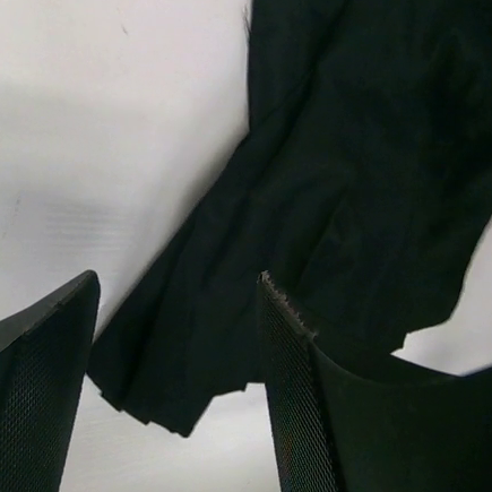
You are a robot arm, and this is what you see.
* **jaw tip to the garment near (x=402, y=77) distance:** 0.341 meters.
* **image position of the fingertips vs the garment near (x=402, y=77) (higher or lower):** Lower.
